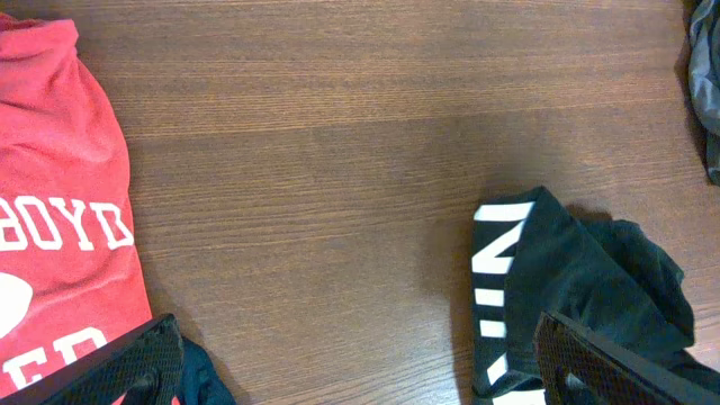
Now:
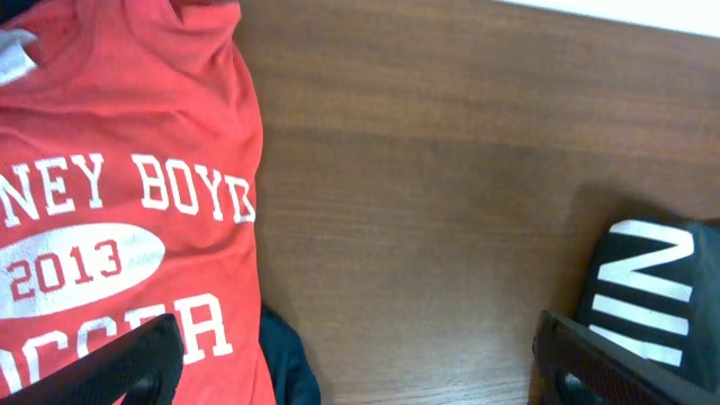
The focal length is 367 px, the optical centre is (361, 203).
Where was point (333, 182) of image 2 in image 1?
[216, 189]
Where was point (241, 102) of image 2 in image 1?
[95, 123]
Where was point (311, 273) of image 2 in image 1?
[207, 286]
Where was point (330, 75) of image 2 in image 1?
[194, 80]
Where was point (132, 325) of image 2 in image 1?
[12, 375]
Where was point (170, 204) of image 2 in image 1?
[29, 243]
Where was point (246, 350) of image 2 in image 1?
hidden
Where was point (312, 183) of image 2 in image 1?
[193, 194]
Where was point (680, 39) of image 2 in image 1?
out of view
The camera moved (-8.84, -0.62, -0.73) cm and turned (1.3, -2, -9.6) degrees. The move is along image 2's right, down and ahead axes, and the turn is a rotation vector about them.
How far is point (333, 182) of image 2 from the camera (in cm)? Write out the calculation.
In image 1: (216, 189)
Lens distortion: small
With the camera's turn undone = (216, 189) rotated by (-1.3, 2, 9.6) degrees = (234, 175)
Disparity in x = 234 − 333 = -99 px
Pixels from centre = 234 − 361 = -127 px
Depth = (focal length × move right − pixels from centre × move ahead) / disparity = (367 × (-8.84) − (-127) × (-0.73)) / (-99) = (-3244.28 − 92.71) / (-99) = -3336.99 / (-99) = 33.7 cm
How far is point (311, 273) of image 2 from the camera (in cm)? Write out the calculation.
In image 1: (207, 286)
Lens distortion: small
With the camera's turn undone = (207, 286) rotated by (-1.3, 2, 9.6) degrees = (209, 268)
Disparity in x = 209 − 311 = -102 px
Pixels from centre = 209 − 361 = -152 px
Depth = (focal length × move right − pixels from centre × move ahead) / disparity = (367 × (-8.84) − (-152) × (-0.73)) / (-102) = (-3244.28 − 110.96) / (-102) = -3355.24 / (-102) = 32.9 cm
